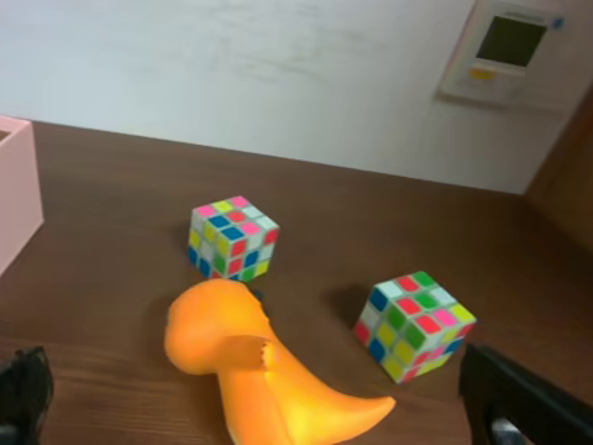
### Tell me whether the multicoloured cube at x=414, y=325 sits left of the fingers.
nope

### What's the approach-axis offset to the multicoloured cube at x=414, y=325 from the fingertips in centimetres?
15.7 centimeters

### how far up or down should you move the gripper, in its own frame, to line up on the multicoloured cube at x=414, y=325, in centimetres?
11.5 centimeters down

